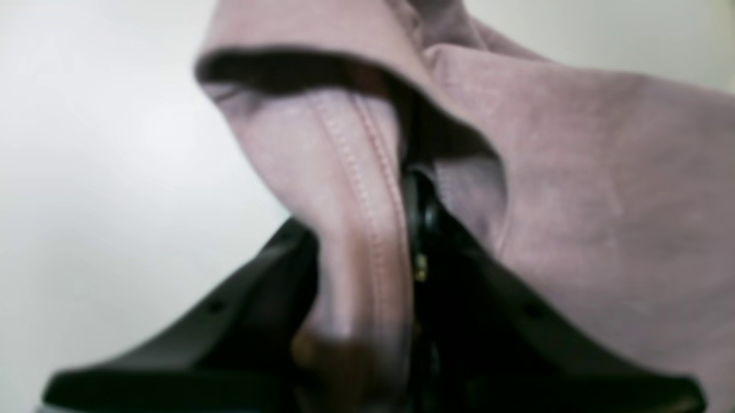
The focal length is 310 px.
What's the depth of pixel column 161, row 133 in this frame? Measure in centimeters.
9.6 centimetres
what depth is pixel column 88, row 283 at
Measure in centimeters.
9.4 centimetres
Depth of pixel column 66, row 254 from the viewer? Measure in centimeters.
9.2 centimetres
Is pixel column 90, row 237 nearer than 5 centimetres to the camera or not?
no
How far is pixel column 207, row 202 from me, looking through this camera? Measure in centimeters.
10.0 centimetres
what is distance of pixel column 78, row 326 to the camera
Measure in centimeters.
9.5 centimetres
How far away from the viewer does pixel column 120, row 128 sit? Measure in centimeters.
9.4 centimetres
